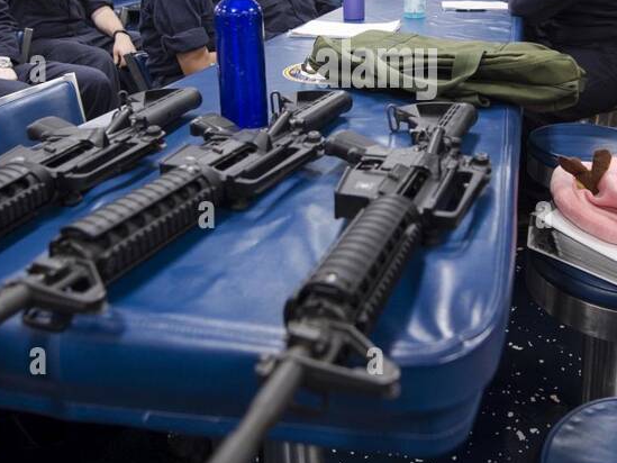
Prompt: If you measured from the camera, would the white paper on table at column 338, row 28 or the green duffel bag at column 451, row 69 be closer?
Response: green duffel bag

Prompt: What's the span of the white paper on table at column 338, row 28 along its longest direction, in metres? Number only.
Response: 0.242

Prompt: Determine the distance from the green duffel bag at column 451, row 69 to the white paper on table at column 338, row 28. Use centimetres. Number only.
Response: 58.7

